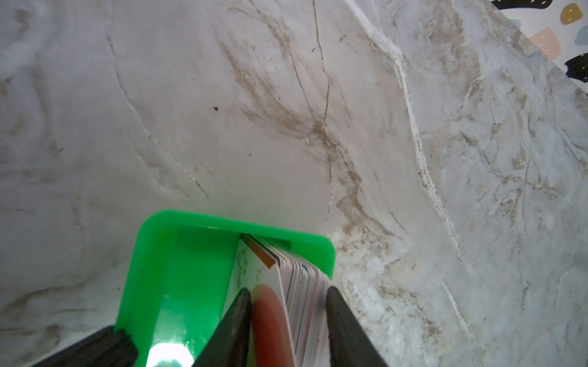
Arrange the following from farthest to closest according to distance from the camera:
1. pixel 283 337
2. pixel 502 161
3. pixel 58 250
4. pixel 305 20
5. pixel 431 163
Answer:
pixel 502 161, pixel 431 163, pixel 305 20, pixel 58 250, pixel 283 337

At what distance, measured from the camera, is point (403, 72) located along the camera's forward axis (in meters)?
0.18

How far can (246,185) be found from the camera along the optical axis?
0.457 ft

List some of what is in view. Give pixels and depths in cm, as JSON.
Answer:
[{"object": "small bright-green plastic tray", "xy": [178, 254], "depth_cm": 12.5}]

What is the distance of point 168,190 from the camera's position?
0.410 feet

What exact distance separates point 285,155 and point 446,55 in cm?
18.8

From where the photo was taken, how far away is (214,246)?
0.431ft

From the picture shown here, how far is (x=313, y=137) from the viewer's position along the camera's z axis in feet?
0.51

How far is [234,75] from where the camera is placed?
13.8 cm

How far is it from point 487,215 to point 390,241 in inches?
5.01

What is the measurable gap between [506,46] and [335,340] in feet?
1.08

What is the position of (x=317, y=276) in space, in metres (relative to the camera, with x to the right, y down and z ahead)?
(0.013, 0.041, 0.095)

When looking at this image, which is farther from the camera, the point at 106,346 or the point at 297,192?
the point at 297,192

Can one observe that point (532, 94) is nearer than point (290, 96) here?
No

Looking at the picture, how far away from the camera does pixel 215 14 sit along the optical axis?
0.13 m

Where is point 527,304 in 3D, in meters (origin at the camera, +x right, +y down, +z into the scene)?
(0.273, 0.132, 0.236)

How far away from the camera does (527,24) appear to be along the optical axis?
0.818ft

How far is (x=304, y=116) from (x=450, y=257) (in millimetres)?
188
